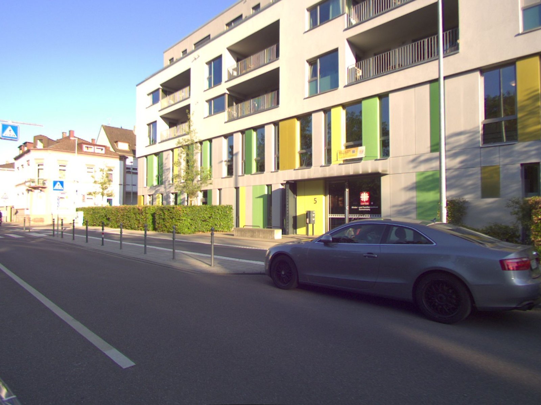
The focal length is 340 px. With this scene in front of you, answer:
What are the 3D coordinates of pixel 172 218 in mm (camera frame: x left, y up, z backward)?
(6028, -971, -20469)

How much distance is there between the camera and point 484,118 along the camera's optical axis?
1362 cm

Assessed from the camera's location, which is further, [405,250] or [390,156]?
[390,156]

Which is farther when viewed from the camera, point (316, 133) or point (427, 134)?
point (316, 133)

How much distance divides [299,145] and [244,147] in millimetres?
4257

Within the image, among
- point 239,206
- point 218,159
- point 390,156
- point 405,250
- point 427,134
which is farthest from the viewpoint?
point 218,159

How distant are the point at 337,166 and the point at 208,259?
9.38 metres

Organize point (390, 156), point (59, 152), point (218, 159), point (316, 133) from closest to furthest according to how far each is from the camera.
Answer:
1. point (390, 156)
2. point (316, 133)
3. point (218, 159)
4. point (59, 152)

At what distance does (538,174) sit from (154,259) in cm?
1369

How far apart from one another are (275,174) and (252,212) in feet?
9.62

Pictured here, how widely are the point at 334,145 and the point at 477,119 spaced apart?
6.27 metres

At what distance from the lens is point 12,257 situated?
11.3 meters

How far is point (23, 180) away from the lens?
44603 mm

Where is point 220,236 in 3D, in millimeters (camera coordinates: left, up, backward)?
(3150, -2060, -20811)

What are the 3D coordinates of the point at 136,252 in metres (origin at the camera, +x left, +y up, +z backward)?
(5.36, -1.94, -13.17)

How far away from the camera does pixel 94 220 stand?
96.8 ft

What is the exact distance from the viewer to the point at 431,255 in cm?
468

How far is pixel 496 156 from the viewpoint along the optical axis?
13129 millimetres

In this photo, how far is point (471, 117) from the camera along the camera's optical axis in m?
13.7

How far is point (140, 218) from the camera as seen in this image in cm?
2454

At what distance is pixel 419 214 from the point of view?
14888 millimetres

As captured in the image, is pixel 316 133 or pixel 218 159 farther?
pixel 218 159

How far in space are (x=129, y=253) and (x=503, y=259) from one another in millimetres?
11949
